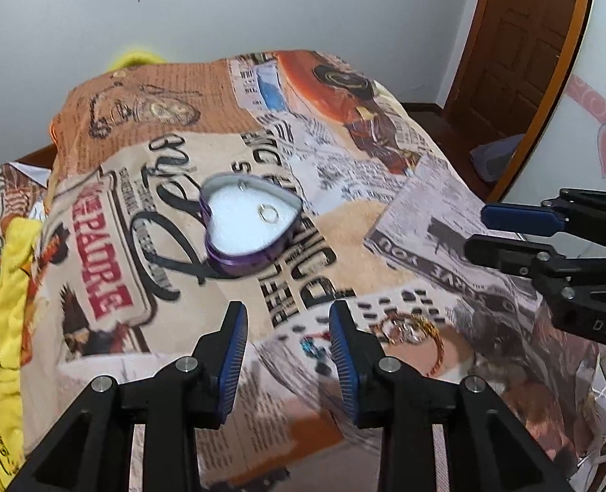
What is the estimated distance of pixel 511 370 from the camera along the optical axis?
0.524 feet

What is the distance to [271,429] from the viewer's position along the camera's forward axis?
150mm

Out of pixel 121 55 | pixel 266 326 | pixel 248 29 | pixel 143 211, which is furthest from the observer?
pixel 248 29

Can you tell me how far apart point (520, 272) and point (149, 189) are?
1.081 ft

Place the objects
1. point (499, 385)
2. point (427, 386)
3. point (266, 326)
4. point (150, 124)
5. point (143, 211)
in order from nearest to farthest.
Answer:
point (427, 386), point (499, 385), point (266, 326), point (143, 211), point (150, 124)

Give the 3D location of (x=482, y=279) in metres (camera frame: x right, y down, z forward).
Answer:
(0.185, 0.036, 0.258)

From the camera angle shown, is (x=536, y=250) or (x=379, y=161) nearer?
(x=536, y=250)

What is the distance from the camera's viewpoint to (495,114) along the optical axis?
1515 mm

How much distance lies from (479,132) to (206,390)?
2245 millimetres

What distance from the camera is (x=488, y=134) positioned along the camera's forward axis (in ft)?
5.345

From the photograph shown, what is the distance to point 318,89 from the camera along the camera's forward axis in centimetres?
61.4

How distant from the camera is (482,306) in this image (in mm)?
225

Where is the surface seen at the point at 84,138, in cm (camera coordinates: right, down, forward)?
(-37.1, -18.2, 36.7)

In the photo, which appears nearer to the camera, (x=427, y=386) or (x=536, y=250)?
(x=427, y=386)

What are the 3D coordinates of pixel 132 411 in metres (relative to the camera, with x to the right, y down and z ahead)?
(-0.047, 0.047, 0.061)

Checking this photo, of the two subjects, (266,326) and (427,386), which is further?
(266,326)

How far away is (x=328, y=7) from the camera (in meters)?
1.110

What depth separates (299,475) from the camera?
0.122 meters

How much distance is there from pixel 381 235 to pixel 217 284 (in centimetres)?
16.3

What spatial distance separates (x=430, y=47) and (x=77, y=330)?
2251 millimetres

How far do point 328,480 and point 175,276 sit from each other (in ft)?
0.672

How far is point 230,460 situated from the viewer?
14.1 centimetres

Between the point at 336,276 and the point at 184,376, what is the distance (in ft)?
0.564
